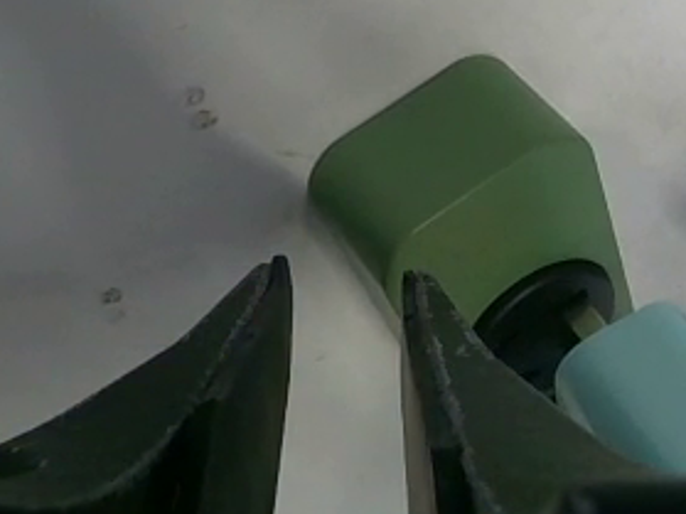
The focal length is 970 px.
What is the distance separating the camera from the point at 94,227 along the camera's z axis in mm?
165

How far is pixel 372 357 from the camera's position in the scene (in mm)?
222

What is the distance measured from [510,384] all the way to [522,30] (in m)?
0.101

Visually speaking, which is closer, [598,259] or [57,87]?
[57,87]

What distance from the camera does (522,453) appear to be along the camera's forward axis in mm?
80

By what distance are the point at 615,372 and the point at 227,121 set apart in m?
0.077

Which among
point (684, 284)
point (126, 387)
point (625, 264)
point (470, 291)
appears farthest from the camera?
point (684, 284)

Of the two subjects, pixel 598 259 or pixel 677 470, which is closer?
pixel 677 470

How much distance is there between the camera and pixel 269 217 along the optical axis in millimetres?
181

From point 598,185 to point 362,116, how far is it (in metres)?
0.045

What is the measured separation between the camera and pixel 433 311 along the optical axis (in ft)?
0.397

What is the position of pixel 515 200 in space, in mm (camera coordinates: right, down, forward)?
(30, -10, 164)

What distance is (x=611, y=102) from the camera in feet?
0.669

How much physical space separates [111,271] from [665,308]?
0.098 m

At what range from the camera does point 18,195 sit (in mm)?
154

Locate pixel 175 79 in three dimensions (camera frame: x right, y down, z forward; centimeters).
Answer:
(-2.7, -2.8, 15.3)

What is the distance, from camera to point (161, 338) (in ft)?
0.618

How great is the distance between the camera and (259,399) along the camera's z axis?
94 millimetres

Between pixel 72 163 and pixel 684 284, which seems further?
pixel 684 284

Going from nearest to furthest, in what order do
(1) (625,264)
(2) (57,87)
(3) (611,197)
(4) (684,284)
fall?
(2) (57,87) → (3) (611,197) → (1) (625,264) → (4) (684,284)

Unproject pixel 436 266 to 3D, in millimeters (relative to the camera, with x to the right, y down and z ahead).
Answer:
(16, 2, 166)

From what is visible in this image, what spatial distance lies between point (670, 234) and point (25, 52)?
0.171 m
